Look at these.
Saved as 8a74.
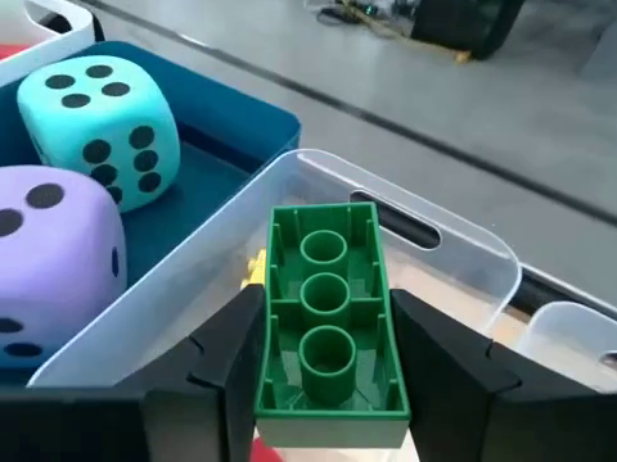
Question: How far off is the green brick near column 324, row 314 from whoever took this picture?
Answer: approx. 0.10 m

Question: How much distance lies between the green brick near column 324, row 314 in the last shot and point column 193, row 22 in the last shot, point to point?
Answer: approx. 2.70 m

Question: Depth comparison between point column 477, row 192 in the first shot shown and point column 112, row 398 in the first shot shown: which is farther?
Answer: point column 477, row 192 in the first shot shown

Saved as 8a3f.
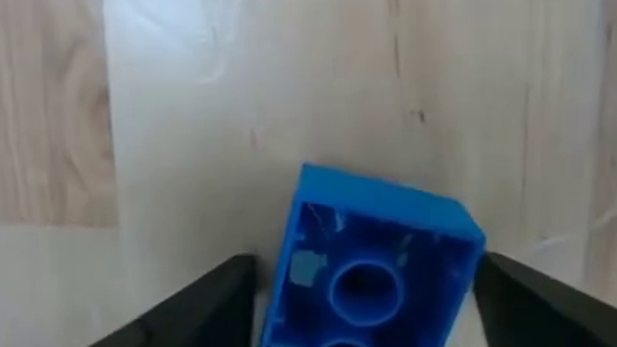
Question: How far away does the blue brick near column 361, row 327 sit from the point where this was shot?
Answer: approx. 0.09 m

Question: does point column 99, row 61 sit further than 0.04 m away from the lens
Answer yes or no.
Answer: yes

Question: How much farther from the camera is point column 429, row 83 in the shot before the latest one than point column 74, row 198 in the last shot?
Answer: 2.13 m

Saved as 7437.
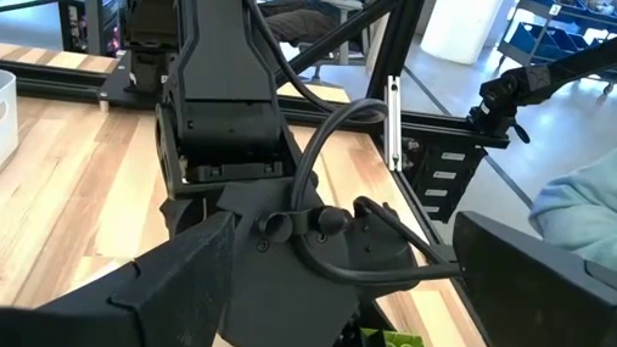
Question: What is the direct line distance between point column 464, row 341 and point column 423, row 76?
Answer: approx. 3.54 m

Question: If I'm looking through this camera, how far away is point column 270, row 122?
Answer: approx. 0.22 m

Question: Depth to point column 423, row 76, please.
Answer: approx. 3.62 m

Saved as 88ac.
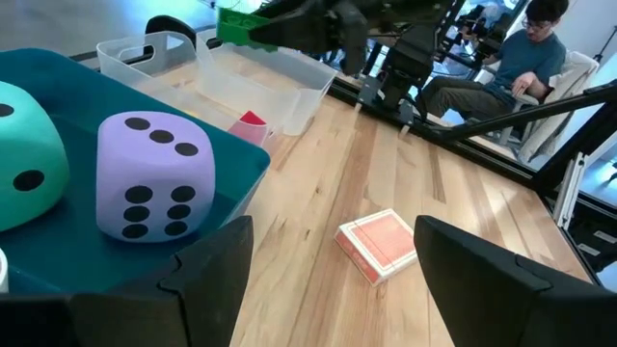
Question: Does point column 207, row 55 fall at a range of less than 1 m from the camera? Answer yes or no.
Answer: yes

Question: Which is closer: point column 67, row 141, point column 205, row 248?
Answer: point column 205, row 248

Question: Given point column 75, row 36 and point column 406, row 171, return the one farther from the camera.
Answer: point column 75, row 36

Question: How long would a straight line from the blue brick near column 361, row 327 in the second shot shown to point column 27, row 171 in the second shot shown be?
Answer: approx. 0.07 m

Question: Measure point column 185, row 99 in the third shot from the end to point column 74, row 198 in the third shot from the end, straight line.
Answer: approx. 0.03 m

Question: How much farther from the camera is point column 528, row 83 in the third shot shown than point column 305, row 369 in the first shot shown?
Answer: 0.55 m

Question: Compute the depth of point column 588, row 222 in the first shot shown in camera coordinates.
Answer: approx. 1.66 m

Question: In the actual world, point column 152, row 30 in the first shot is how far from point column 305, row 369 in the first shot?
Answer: approx. 2.63 m

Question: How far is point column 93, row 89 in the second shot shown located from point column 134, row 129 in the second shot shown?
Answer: approx. 0.01 m

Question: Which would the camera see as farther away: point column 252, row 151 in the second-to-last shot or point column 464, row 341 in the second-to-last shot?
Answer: point column 464, row 341 in the second-to-last shot

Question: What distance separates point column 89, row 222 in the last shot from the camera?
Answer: approx. 0.25 m

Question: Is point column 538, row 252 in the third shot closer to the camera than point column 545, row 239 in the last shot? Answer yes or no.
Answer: yes

